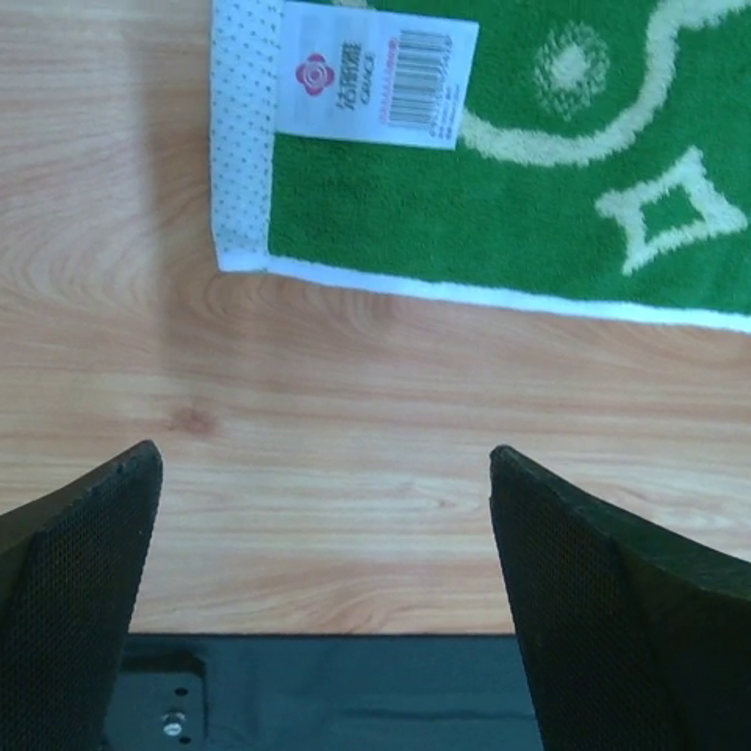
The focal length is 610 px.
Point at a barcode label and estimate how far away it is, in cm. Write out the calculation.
Location: (420, 63)
Edges: (393, 77), (445, 85)
Size in the image = sqrt((445 - 393)^2 + (85 - 77)^2) = 53 px
Physical size: about 1.4 cm
Depth = focal length * physical size / size in the image = 610 * 1.4 / 53 = 16.1 cm
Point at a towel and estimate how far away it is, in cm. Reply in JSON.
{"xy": [628, 179], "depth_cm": 17.1}
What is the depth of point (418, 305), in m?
0.19
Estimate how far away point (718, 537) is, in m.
0.26
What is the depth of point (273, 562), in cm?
24.9
